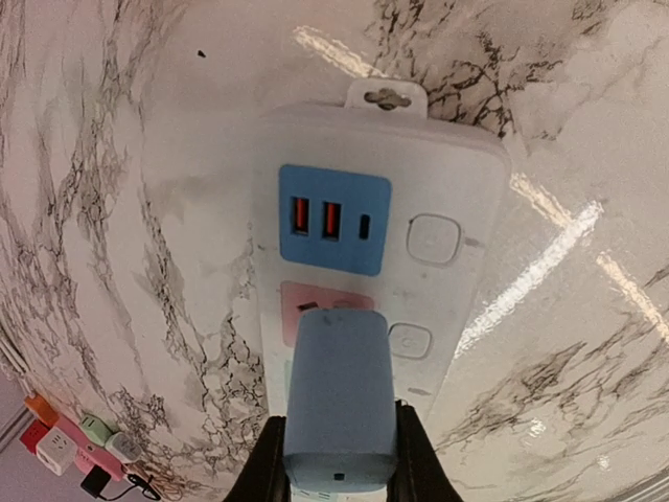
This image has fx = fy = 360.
<question>Let me check the distance from the light blue plug @ [340, 402] to the adapters @ [63, 445]. Give it in inches.</question>
<answer>24.7</answer>
<question>Across, is the blue USB panel bigger than 2.9 inches?</question>
<answer>no</answer>
<question>At what distance from the camera does the blue USB panel appear? Give it in inches.</question>
<answer>4.4</answer>
